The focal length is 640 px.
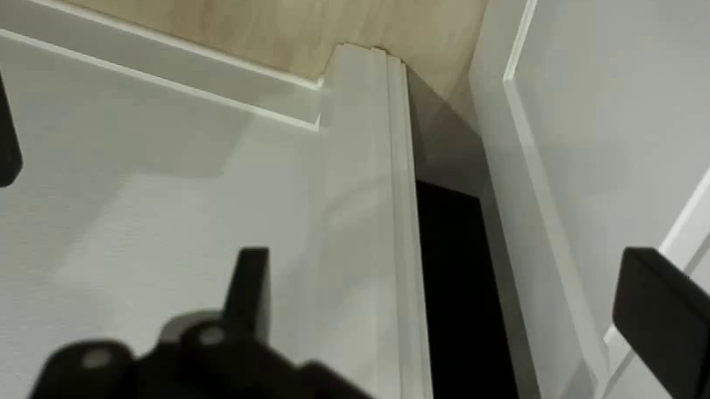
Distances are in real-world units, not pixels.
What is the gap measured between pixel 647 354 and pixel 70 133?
1.078 meters

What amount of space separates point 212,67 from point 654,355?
1.307 meters

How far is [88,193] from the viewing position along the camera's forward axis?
983 millimetres

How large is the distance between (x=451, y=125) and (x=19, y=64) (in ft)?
3.016

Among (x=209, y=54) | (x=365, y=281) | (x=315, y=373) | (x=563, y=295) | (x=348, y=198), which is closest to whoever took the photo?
(x=315, y=373)

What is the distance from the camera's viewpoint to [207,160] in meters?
1.141

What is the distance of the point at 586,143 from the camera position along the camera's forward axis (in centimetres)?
76.5

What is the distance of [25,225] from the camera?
894 mm

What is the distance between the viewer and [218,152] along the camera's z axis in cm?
116.8

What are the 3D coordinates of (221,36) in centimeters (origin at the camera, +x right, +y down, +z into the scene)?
(-28.5, -34.8, 135.8)

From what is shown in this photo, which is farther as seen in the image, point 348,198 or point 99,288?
point 348,198

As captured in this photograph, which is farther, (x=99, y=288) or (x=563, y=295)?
(x=99, y=288)

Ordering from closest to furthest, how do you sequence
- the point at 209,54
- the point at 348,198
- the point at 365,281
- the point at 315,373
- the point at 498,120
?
the point at 315,373 < the point at 365,281 < the point at 348,198 < the point at 498,120 < the point at 209,54

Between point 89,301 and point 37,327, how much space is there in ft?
0.242

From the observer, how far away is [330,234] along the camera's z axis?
0.884 m

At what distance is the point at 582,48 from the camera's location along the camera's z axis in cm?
80.7

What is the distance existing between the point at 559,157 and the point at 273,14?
72.3cm

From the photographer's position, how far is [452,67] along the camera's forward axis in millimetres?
1406

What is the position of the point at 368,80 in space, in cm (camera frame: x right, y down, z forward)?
(2.4, -23.3, 125.8)

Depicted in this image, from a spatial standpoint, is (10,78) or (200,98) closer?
(10,78)

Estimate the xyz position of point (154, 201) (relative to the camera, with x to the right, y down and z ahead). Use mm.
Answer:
(-324, 3, 1019)

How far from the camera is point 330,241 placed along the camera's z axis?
0.876m

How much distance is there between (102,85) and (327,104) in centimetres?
43.3
